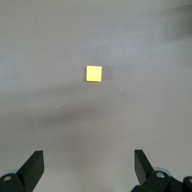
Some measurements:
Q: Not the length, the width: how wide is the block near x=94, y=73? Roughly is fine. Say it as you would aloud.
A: Five centimetres
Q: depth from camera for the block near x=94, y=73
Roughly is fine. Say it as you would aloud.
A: Fifty-one centimetres
